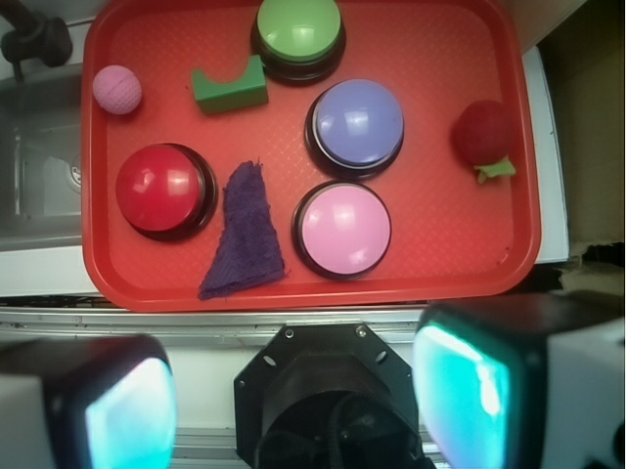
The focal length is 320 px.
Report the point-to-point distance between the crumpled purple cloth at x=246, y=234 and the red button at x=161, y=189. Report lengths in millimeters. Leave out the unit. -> 76
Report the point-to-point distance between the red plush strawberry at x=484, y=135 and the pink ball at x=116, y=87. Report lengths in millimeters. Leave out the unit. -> 308
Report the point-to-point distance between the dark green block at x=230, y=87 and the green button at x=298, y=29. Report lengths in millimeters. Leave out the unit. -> 73
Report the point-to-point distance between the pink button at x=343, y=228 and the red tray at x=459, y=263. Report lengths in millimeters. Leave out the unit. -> 120
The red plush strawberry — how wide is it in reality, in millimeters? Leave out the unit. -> 45
